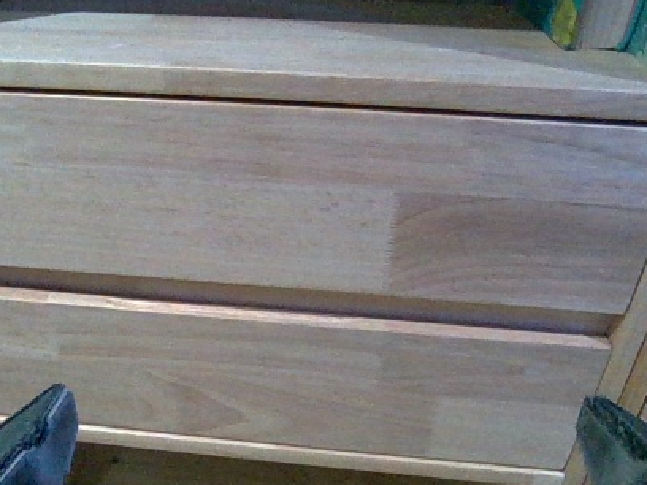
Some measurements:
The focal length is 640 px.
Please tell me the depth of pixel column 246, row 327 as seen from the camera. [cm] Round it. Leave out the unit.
46
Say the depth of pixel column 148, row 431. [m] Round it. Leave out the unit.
0.52
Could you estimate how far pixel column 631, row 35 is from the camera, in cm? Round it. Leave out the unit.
46
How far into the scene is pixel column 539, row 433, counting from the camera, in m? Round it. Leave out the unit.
0.49
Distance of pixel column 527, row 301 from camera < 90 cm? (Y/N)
Y
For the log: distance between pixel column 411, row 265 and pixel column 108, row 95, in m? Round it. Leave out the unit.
0.22
